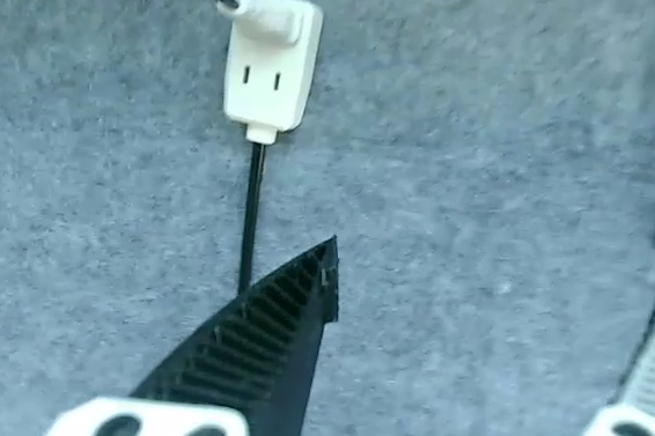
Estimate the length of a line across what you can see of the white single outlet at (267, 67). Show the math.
True size: about 3.2 cm
Opposite edges: (227, 61), (313, 75)
Apparent size = sqrt((313 - 227)^2 + (75 - 61)^2) = 87 px
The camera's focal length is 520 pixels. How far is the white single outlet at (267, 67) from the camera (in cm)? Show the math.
Depth = focal length * true size / apparent size = 520 * 3.2 / 87 = 19.1 cm
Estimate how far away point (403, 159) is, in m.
0.210
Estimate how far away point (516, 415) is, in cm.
22.7
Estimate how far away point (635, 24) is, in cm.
18.9
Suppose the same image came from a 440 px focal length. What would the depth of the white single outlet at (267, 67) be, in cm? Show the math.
Depth = focal length * true size / apparent size = 440 * 3.2 / 87 = 16.2 cm
